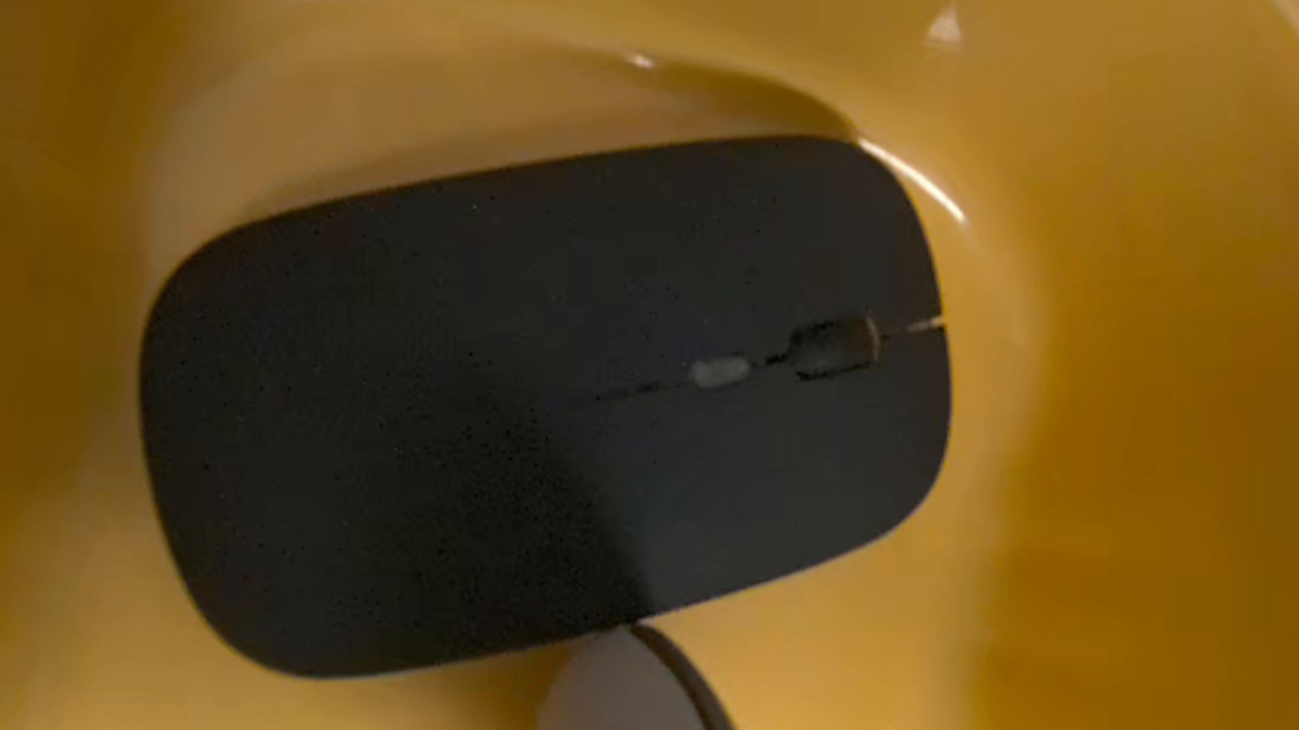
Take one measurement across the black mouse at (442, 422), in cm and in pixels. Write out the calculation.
True span ≈ 10.6 cm
Endpoints: (150, 479), (941, 326)
Span in pixels = √((941 − 150)² + (479 − 326)²) = 806 px
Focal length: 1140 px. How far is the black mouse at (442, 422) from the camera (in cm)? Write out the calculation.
Distance = focal length × true span / span in pixels = 1140 × 10.6 / 806 = 15.0 cm
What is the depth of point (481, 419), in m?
0.142
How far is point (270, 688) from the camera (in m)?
0.154
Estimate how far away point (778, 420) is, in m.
0.152
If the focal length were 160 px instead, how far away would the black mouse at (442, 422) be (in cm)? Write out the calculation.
Distance = focal length × true span / span in pixels = 160 × 10.6 / 806 = 2.1 cm
